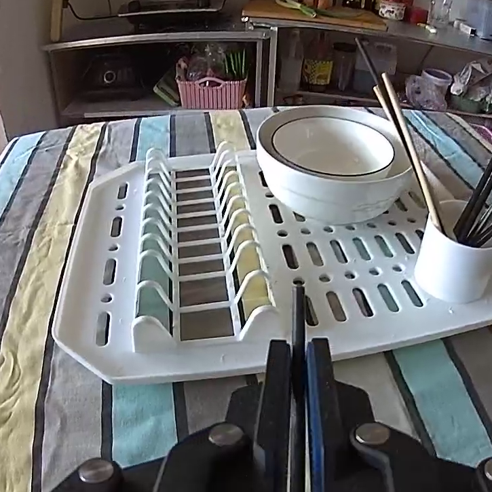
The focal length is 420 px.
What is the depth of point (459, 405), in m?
0.265
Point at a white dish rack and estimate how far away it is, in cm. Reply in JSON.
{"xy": [186, 258], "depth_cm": 35.2}
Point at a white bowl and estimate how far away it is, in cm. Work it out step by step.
Pixel: (322, 145)
Opposite edges: (272, 142), (394, 151)
Apparent size = √((394 - 272)² + (151 - 142)²) = 122 px
True size ≈ 11.8 cm
Distance from the camera = focal length · true size / apparent size = 420 · 11.8 / 122 = 40.6 cm
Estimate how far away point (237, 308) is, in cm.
30.8
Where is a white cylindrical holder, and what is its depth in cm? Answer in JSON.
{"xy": [450, 271], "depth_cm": 31.0}
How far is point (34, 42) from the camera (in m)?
0.973
